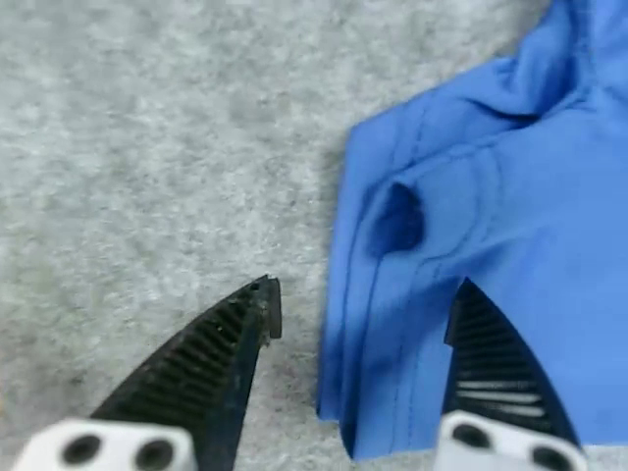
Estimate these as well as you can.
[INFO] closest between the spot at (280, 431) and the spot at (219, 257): The spot at (219, 257)
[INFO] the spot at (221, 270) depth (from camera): 5 in
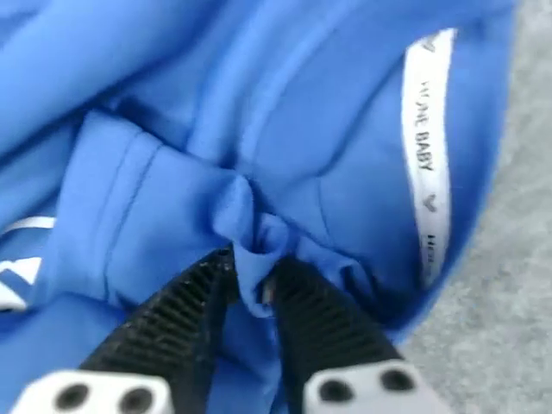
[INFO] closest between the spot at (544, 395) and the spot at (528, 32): The spot at (528, 32)
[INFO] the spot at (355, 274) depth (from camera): 5 in
